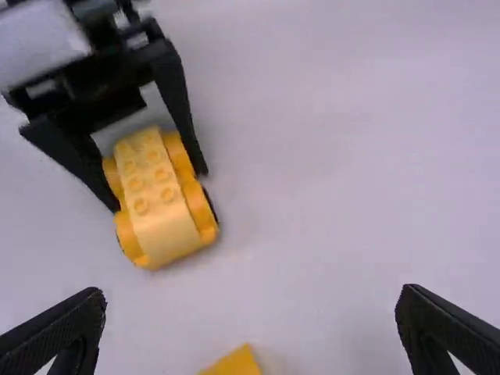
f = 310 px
Tell the distance of the fingers tips to the yellow curved plastic block at pixel x=166, y=222. In inches, please. Answer: 3.5 in.
